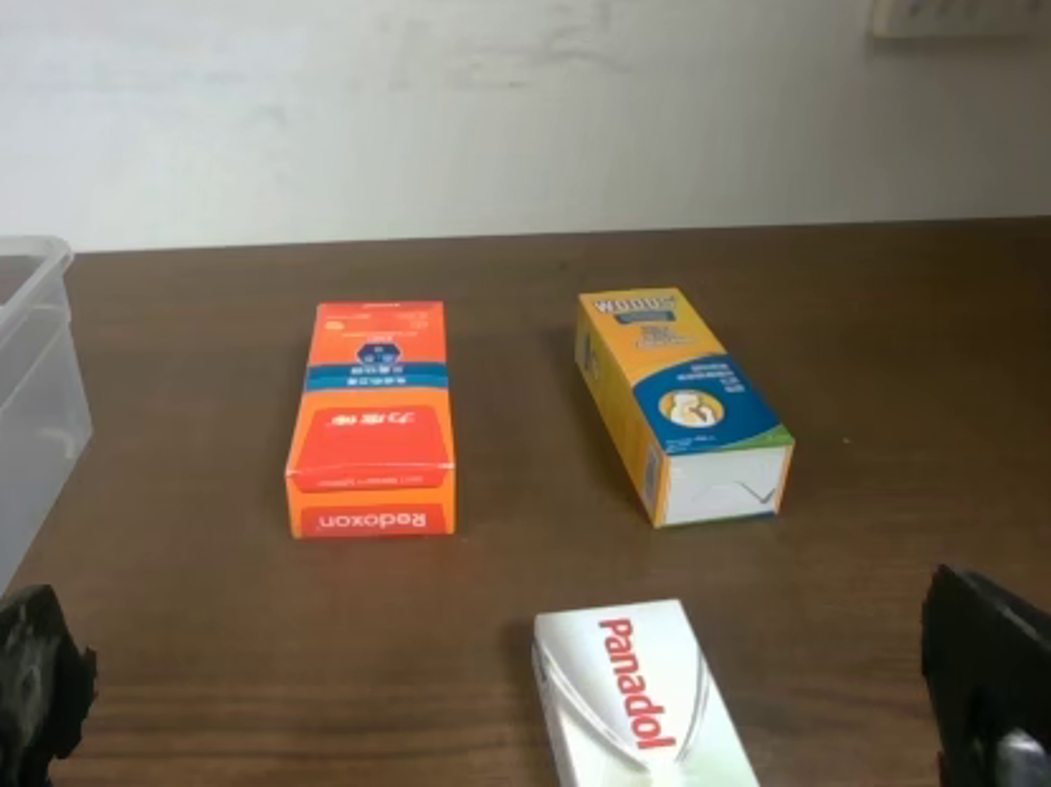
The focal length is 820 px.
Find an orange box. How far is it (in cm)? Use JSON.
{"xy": [371, 456], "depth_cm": 33.5}
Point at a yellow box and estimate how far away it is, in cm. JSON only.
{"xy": [702, 436], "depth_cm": 33.9}
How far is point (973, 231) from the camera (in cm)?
62.9
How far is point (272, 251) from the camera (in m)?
0.610
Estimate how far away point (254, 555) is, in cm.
34.1
